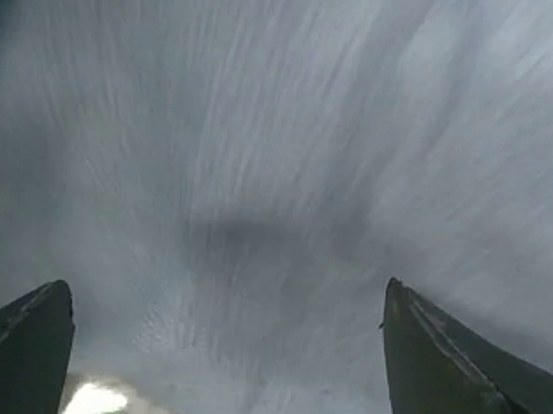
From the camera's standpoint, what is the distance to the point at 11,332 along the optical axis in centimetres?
11.3

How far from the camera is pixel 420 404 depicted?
117 millimetres

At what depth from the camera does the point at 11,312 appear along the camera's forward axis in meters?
0.122

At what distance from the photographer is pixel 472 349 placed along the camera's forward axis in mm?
106

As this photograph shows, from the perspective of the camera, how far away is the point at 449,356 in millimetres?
102
